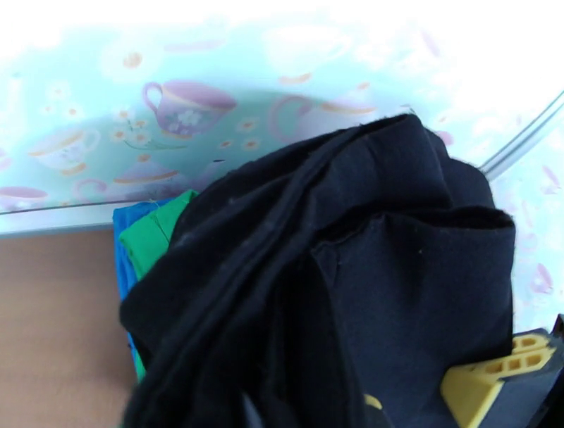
What's the distance to the spot at pixel [99, 355] from the camera position? I need it in mm.
Approximately 176 millimetres.
Can you tell how far the folded green garment at [155, 238] is from the camera? I need it in mm.
Approximately 185 millimetres.
How far does the camera sit from the spot at pixel [359, 253]? I need it in mm.
Approximately 104 millimetres.
What's the z-distance of the spot at pixel [460, 46] from the camera? I need it in mm.
Approximately 183 millimetres.
Estimate how far from the lens the spot at pixel [206, 88] is. I need it in mm.
Approximately 179 millimetres.
What's the straight distance from the folded green garment at [155, 238] over to the spot at pixel [419, 363]? I need it in mm.
Approximately 171 millimetres.
Relative to the camera, is the spot at pixel [419, 363] nearer than the spot at pixel [80, 129]?
Yes.
Give an estimate of the distance between the spot at pixel [99, 355] and the spot at pixel [80, 129]. I need it in mm.
Approximately 164 millimetres.
